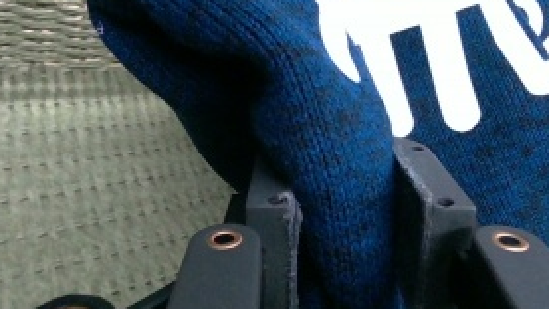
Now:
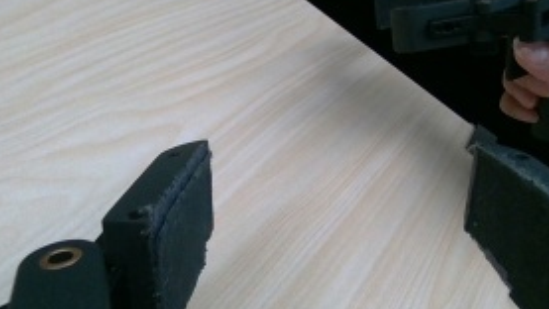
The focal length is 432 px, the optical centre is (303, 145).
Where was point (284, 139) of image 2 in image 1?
hidden
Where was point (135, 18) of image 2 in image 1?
hidden
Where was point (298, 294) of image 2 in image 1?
out of view
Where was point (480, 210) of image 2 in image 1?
on the gripper
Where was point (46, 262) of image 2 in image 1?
on the gripper
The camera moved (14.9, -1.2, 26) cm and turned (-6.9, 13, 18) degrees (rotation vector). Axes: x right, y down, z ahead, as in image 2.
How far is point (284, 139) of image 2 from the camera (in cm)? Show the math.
Same point in image 1: hidden, so can't triangulate
Depth by eye ≈ 26.8 cm
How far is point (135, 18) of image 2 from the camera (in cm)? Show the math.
Same point in image 1: hidden, so can't triangulate
Depth by eye ≈ 28.9 cm
